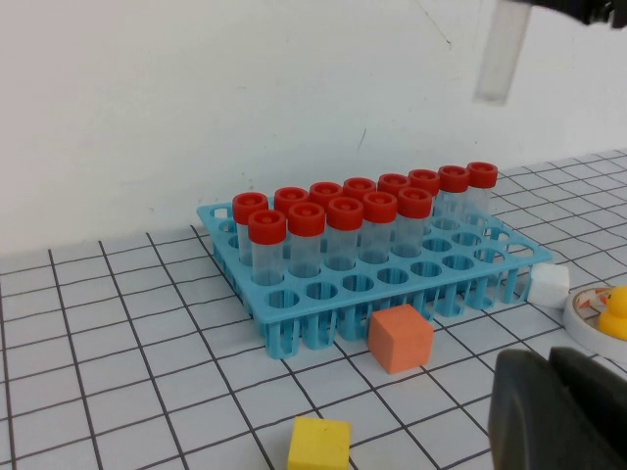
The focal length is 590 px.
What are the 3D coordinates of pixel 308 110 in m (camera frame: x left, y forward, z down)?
(0.008, 0.644, -0.141)

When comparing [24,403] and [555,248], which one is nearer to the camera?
[24,403]

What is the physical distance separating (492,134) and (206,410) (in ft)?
1.859

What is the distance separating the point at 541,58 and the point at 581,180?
0.185 metres

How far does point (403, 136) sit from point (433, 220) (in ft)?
0.679

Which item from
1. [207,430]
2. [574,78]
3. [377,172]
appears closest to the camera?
[207,430]

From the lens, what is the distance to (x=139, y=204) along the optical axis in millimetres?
600

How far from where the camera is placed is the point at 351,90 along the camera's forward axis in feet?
2.160

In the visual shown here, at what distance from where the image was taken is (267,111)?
62.1 cm

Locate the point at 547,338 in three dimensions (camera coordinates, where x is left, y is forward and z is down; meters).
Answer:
(-0.193, 0.500, 0.081)

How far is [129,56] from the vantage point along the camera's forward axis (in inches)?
20.91

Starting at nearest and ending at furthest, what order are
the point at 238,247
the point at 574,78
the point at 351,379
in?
the point at 351,379
the point at 238,247
the point at 574,78

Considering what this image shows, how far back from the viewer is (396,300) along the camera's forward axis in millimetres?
478

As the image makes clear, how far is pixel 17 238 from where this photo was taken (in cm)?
55.6

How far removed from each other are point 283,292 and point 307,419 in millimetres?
107

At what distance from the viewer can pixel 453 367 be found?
456 mm

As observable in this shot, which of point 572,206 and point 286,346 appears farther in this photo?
point 572,206

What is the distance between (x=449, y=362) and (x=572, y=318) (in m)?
0.125

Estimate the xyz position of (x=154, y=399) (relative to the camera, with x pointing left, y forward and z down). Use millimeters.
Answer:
(109, 404, 107)

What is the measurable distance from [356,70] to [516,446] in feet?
1.945

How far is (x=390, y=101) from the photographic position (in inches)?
27.22

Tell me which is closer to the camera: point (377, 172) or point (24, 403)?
point (24, 403)

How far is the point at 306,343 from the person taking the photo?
466 mm
